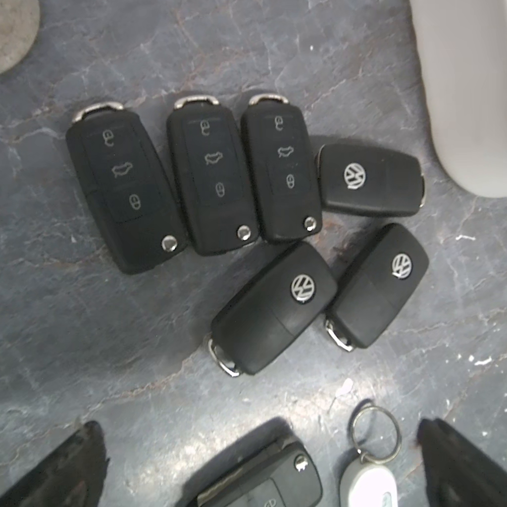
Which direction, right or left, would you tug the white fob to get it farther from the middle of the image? right
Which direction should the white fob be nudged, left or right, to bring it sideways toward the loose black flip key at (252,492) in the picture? left
